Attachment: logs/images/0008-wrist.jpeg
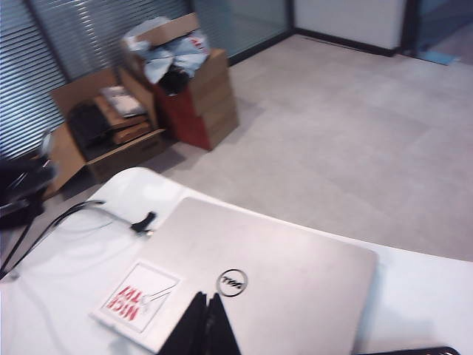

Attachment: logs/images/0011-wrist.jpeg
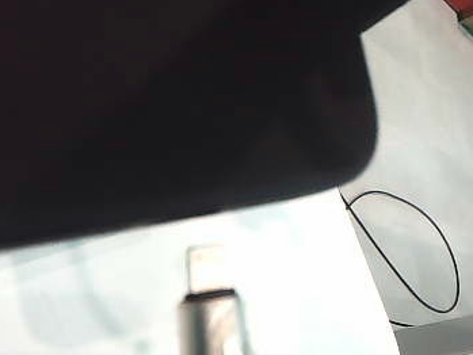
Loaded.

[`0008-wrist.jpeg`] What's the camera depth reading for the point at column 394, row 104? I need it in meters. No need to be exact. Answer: The point at column 394, row 104 sits about 1.9 m away.
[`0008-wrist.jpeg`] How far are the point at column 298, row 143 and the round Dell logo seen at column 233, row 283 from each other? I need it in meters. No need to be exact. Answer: Around 1.4 m, point to point.
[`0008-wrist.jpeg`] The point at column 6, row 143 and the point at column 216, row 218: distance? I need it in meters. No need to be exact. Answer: My estimate is 1.9 m.
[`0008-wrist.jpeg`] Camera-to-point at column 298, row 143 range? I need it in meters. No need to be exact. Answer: Looks like 1.8 m.
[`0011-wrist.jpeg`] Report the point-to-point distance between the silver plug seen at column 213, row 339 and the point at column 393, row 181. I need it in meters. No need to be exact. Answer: Looks like 1.9 m.
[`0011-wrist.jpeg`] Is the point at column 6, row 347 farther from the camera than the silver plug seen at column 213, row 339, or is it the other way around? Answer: the point at column 6, row 347
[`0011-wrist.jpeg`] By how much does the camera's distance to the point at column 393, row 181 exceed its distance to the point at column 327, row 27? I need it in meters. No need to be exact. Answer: Roughly 1.8 m farther from the camera.
